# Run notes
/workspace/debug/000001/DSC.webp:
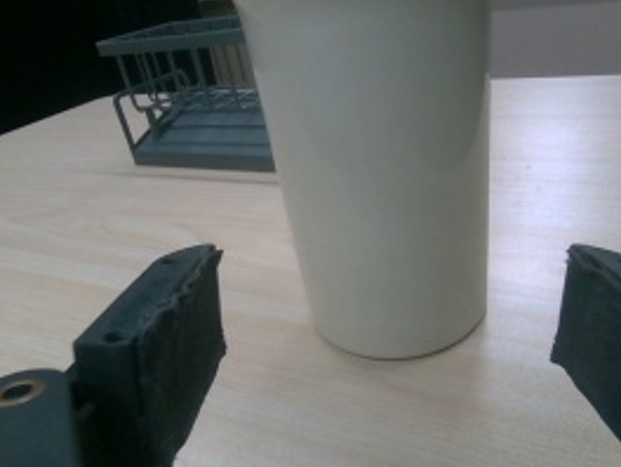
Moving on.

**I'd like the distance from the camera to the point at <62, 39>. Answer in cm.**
Roughly 104.0 cm from the viewpoint.

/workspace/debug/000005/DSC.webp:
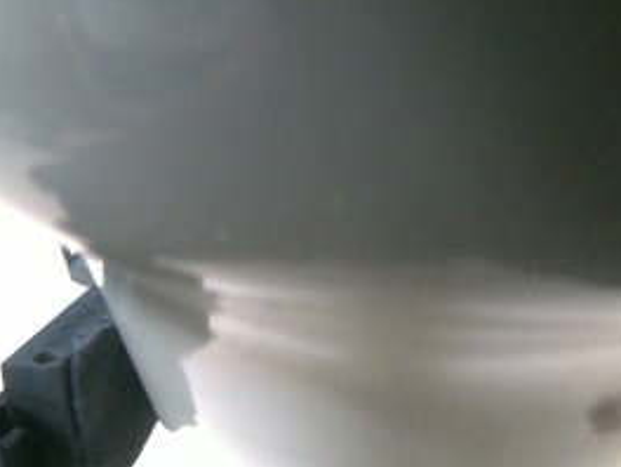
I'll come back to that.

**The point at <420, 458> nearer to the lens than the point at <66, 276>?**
Yes.

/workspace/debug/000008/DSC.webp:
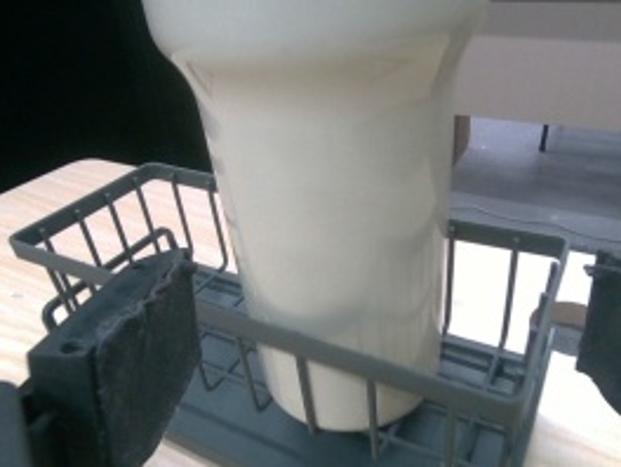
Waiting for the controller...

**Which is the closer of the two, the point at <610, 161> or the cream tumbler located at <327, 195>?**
Going with the cream tumbler located at <327, 195>.

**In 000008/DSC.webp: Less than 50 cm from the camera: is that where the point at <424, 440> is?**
Yes.

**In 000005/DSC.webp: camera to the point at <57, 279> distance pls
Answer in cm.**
About 36.0 cm from the camera.

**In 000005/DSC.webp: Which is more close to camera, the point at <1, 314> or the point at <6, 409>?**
The nearer one is the point at <6, 409>.

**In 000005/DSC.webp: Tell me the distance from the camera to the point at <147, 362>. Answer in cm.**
Around 7.1 cm.

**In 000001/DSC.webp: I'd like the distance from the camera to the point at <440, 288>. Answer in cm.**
Roughly 18.3 cm from the viewpoint.

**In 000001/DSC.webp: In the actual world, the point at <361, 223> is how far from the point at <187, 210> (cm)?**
My estimate is 21.8 cm.

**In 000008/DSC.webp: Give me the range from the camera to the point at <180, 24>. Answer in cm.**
Roughly 12.4 cm from the viewpoint.

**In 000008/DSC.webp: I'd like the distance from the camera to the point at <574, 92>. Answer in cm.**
Approximately 136.1 cm.

